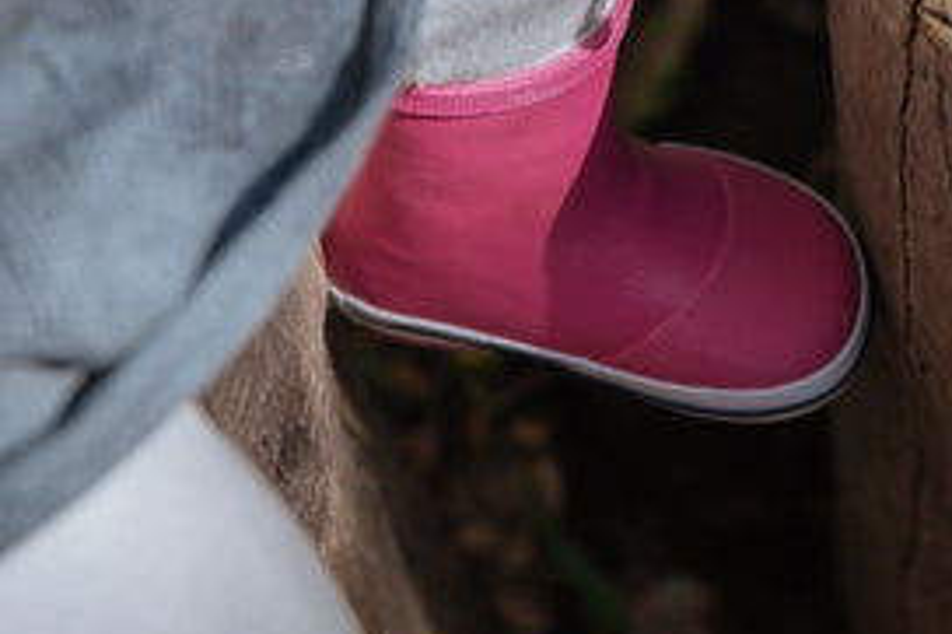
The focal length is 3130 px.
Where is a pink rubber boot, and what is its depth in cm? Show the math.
Location: (596, 246)
Endpoints: (358, 176), (862, 331)
Size in pixels = √((862 − 358)² + (331 − 176)²) = 527 px
True size ≈ 16.0 cm
Distance = focal length × true size ÷ size in pixels = 3130 × 16.0 ÷ 527 = 95.0 cm
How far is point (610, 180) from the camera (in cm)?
93.8
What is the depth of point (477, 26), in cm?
83.0
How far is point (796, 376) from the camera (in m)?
0.960
